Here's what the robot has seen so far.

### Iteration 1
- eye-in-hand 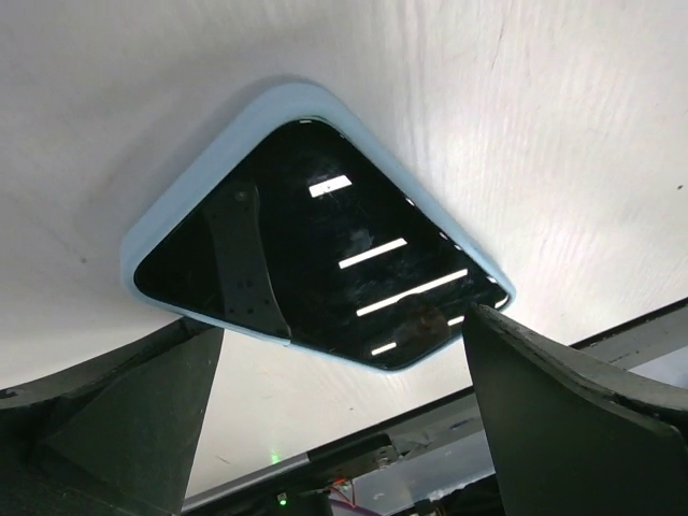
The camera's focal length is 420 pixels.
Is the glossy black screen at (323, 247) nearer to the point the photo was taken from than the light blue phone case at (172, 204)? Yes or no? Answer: No
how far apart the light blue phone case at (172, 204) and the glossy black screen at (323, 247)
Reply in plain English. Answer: The distance is about 4.6 cm.
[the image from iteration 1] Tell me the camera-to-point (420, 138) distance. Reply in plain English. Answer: About 12.0 cm.
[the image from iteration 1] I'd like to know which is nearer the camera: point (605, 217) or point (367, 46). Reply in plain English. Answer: I'd say point (367, 46).

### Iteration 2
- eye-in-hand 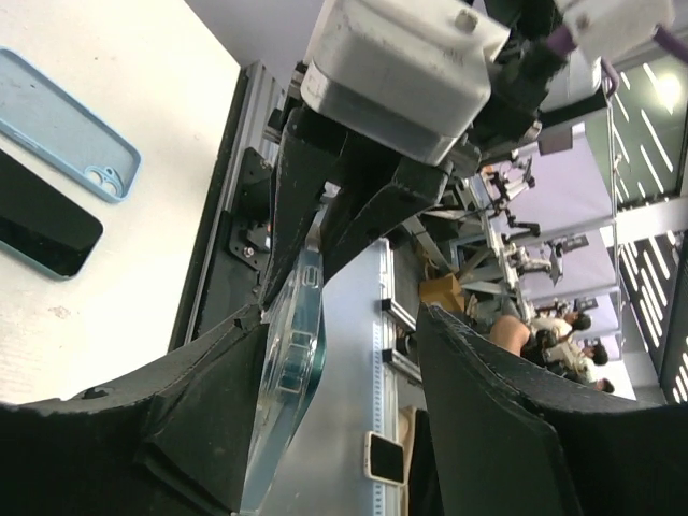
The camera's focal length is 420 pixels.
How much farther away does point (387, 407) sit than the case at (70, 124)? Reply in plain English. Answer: That's about 51.9 cm.

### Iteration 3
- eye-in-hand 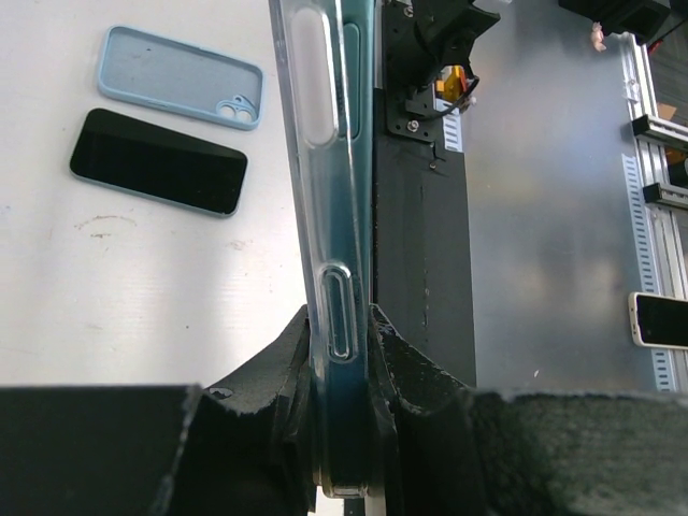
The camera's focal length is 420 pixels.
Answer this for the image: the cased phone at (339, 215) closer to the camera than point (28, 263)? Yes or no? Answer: Yes
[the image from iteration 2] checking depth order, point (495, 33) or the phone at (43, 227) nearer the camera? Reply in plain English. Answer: Point (495, 33) is nearer.
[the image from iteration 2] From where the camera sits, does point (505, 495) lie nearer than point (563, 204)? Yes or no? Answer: Yes
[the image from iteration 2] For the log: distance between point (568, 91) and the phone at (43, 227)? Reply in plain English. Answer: It comes to 48.9 cm.
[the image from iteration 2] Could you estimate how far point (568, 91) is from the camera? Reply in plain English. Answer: About 38.5 cm.
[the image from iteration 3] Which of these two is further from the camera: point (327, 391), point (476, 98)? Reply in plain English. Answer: Farther: point (476, 98)
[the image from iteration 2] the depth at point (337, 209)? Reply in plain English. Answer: Roughly 19.8 cm.
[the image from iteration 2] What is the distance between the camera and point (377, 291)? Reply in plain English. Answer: Close to 108.9 cm.
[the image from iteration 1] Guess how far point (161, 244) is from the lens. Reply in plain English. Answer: Its depth is about 11.1 cm.
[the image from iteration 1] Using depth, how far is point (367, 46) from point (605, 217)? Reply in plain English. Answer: Close to 14.5 cm.
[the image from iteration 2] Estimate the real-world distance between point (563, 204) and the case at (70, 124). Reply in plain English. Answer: It comes to 319.5 cm.
